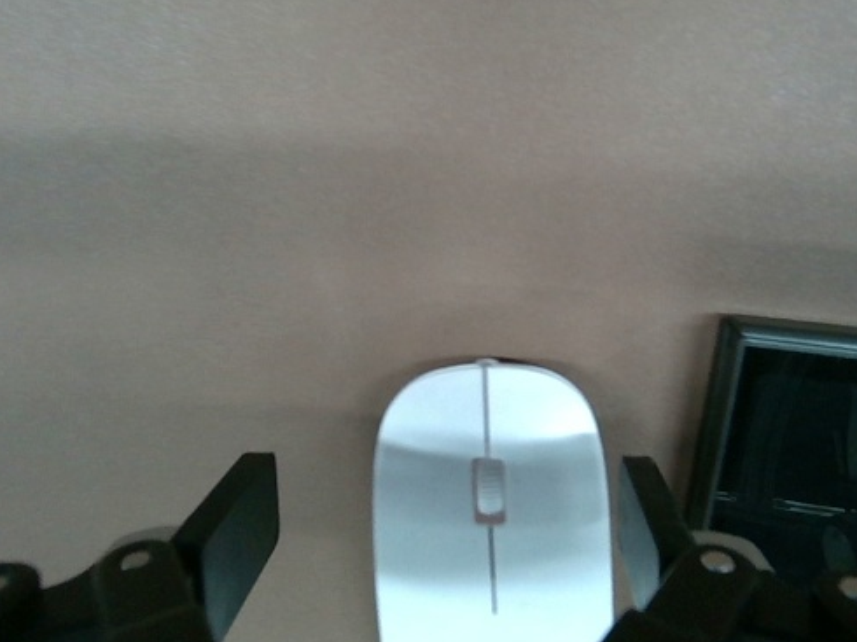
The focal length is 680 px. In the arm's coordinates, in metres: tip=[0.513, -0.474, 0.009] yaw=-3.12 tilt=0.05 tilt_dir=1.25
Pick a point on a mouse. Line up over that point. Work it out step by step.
Mouse: pixel (490, 481)
Where the gripper would land: (447, 505)
Offset right in the picture: about 0.011 m
Offset up in the picture: about 0.007 m
Picture right, in the arm's axes = (cos(yaw), sin(yaw)) = (cos(-3.12), sin(-3.12)) = (-1.000, -0.022)
Picture up, in the arm's axes = (-sin(yaw), cos(yaw)) = (0.022, -1.000)
Move = offset right * picture right + offset up * picture up = 0.011 * (-1.000, -0.022) + 0.007 * (0.022, -1.000) = (-0.011, -0.007) m
Target = tip + move = (0.513, -0.474) + (-0.011, -0.007) = (0.502, -0.481) m
Length of the move = sqrt((-0.011)^2 + (-0.007)^2) = 0.013 m
Lined up before the move (within 0.02 m)? 0.013 < 0.02, so yes
